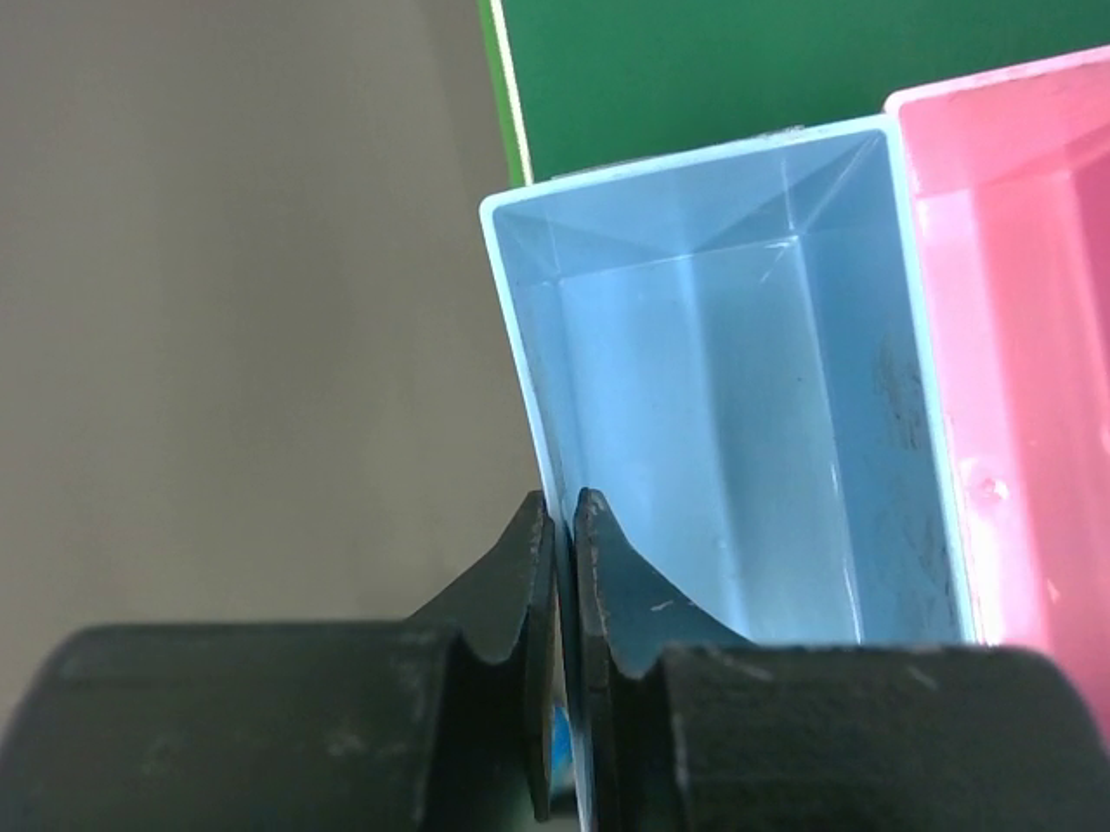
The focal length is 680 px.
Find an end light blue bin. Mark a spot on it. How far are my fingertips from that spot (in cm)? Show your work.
Where the fingertips would meet: pixel (568, 504), depth ~ 14.9 cm
End light blue bin: pixel (715, 304), depth ~ 17.4 cm
Ahead = object depth - fingertip depth = 17.4 - 14.9 = 2.5 cm
Right of the fingertips ~ 3.8 cm
Down from the fingertips ~ -4.8 cm
Straight-line distance = sqrt(ahead**2 + right**2 + down**2) = sqrt(2.5**2 + 3.8**2 + (-4.8)**2) = 6.6 cm
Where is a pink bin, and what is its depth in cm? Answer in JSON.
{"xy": [1008, 146], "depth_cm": 15.5}
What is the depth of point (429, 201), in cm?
32.3
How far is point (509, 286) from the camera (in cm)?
12.8
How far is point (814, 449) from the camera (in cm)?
17.3
